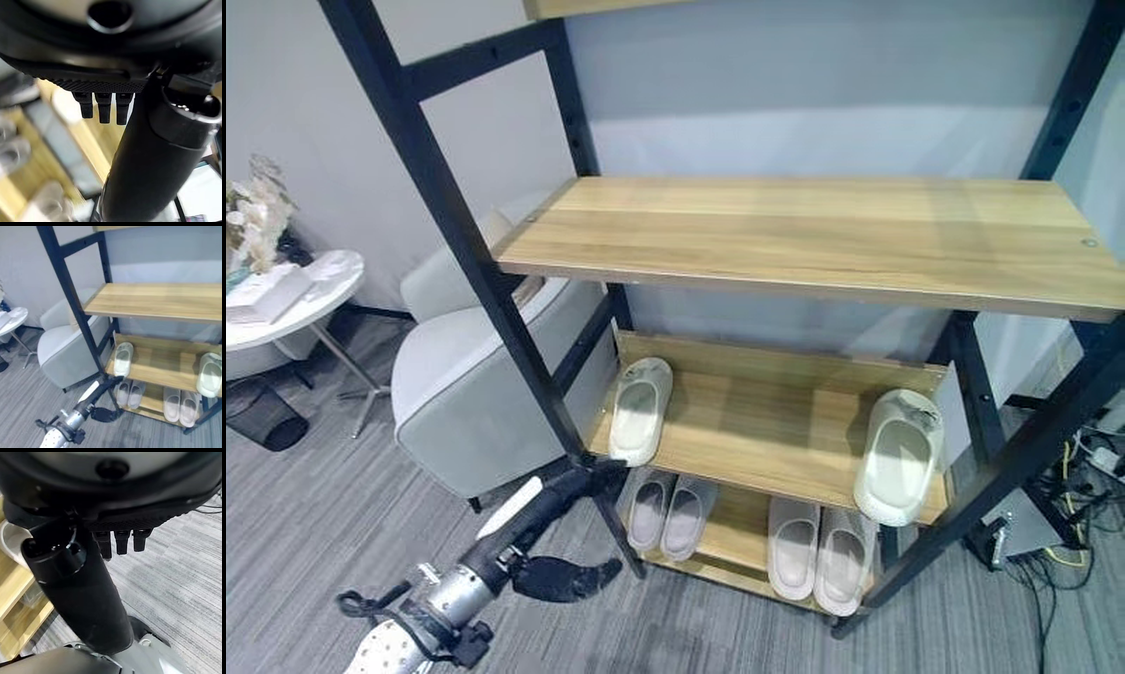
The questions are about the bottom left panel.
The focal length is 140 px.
(1) Given 100 centimetres, is point (120, 567) nearer the camera than that? (Y/N)
Solution: Y
(2) From the camera, how far is point (194, 570)? A rough figure will do. Spell it out.
Solution: Fifty-six centimetres
(3) What's the as-the-crow-flies distance from point (184, 549) to point (214, 626)? A rough figure will do. Spell it out.
Solution: Thirty-one centimetres
(4) what depth is point (184, 549) at
A rough figure will do. Spell it out.
Solution: Sixty centimetres
(5) Please give distance of point (87, 566) from point (120, 567). A rough figure will do. Spell it out.
Solution: Fifty-eight centimetres
(6) Camera-to-point (87, 566) range? A rough figure will do. Spell it out.
Solution: Six centimetres
(7) If I drew a straight line from point (127, 599) to point (13, 547), how long would it be? A rough figure will do. Spell it out.
Solution: Forty-four centimetres
